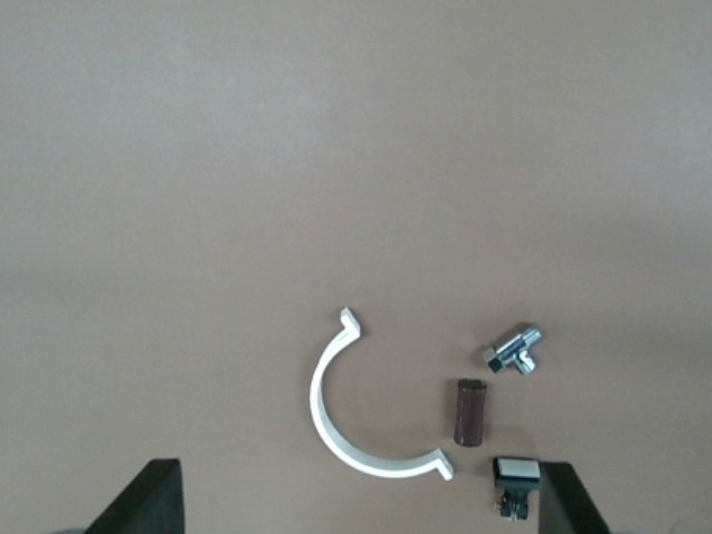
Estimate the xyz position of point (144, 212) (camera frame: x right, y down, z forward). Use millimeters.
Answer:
(-208, -54, 614)

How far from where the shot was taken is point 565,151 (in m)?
0.556

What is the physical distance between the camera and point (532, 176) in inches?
22.18

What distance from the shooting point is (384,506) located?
0.642 metres

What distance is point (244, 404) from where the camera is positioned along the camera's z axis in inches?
25.16

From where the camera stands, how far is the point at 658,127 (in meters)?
0.542

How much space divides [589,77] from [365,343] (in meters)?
0.331

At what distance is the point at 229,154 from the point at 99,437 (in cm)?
33.6

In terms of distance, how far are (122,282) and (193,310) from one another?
77 mm

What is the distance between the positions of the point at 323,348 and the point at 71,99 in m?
0.344

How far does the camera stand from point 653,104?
0.539 meters

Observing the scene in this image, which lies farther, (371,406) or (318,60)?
(371,406)

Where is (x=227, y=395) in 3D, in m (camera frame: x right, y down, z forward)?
(-0.132, 0.133, 0.639)

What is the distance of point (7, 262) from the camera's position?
64.1 cm

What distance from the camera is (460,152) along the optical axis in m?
0.568

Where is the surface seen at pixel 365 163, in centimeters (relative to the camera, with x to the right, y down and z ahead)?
(1.0, -9.9, 58.0)

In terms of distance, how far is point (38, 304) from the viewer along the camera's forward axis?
0.646 metres

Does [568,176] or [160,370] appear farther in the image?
[160,370]

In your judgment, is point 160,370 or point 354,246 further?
point 160,370

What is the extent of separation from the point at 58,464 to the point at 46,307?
0.175m

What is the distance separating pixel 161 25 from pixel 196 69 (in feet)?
0.166
